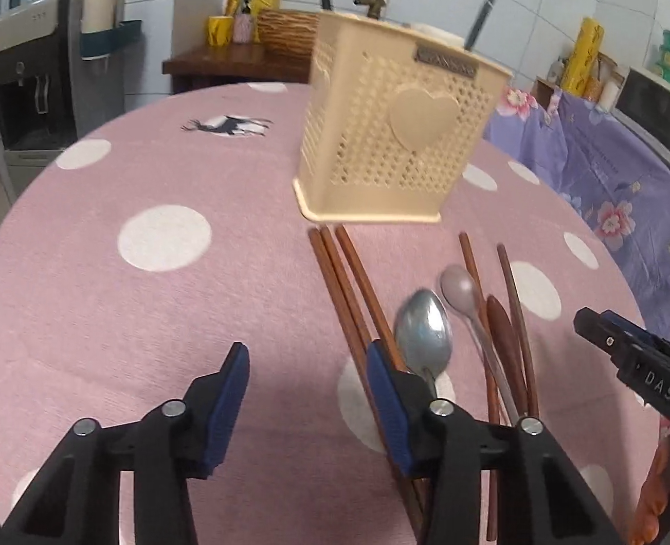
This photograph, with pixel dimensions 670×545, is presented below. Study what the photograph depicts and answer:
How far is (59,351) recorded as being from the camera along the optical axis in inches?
4.85

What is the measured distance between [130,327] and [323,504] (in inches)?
5.43

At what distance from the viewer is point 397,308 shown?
0.668 ft

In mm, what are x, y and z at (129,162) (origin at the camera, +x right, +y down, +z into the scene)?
(-203, -110, 251)

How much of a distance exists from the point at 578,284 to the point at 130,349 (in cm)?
42.0

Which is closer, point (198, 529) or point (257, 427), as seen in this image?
point (198, 529)

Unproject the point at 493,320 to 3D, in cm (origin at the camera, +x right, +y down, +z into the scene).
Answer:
(11.5, 3.5, 20.7)

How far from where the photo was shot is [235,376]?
0.097m

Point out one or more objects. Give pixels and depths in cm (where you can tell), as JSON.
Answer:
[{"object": "pale plastic spoon", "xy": [459, 285], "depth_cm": 21.3}, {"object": "dark handle", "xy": [480, 23], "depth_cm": 19.8}, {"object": "brown wooden spoon", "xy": [503, 328], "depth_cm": 20.0}, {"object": "water dispenser", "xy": [34, 76]}, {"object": "round pink dotted table", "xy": [152, 179], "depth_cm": 23.9}, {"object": "cream perforated utensil holder", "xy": [389, 127], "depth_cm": 19.4}]

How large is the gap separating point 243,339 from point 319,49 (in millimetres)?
192

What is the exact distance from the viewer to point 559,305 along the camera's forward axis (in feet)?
0.821

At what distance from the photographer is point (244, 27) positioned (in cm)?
76.0

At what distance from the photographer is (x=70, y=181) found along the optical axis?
21.5 cm

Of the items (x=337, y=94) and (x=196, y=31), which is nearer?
(x=337, y=94)

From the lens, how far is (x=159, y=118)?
328 mm

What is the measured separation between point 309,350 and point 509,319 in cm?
16.1

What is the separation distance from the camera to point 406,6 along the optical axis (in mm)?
810

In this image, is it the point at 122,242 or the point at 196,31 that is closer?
the point at 122,242
